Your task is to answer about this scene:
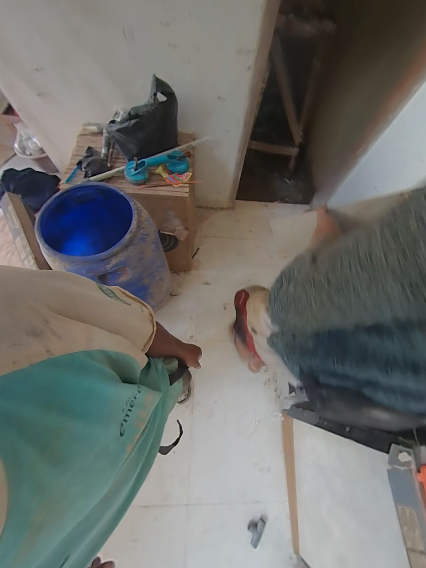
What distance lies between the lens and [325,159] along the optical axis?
182.9 cm

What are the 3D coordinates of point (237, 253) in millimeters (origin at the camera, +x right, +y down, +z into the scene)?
(202, -252, 1706)

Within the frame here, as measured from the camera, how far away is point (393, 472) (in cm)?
67.0

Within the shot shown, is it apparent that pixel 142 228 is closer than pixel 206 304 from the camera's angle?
Yes

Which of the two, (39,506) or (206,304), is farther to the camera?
(206,304)

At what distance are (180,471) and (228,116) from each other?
6.279 feet

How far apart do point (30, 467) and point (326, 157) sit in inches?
93.19

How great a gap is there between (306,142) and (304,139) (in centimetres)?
4.4

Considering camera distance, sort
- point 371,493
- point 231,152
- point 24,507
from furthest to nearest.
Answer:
1. point 231,152
2. point 371,493
3. point 24,507

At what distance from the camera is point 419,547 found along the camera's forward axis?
59.5 cm

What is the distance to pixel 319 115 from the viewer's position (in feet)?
5.128

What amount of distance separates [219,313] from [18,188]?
1621mm

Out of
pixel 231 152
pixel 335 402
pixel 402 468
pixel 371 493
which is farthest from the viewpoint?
pixel 231 152

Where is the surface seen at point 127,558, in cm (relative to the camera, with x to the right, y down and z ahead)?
(-39.1, 125.1, 93.5)

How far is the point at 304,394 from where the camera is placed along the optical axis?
4.042ft

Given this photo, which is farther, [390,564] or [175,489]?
[175,489]

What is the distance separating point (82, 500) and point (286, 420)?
1.300m

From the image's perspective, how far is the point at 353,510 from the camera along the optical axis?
818 millimetres

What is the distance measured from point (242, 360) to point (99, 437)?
3.887 ft

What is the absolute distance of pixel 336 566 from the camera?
82.4 cm

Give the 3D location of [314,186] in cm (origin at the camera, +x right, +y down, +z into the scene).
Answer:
(101.3, -97.6, 204.9)

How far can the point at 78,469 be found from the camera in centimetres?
17.4

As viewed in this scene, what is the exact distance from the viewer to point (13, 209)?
0.911m
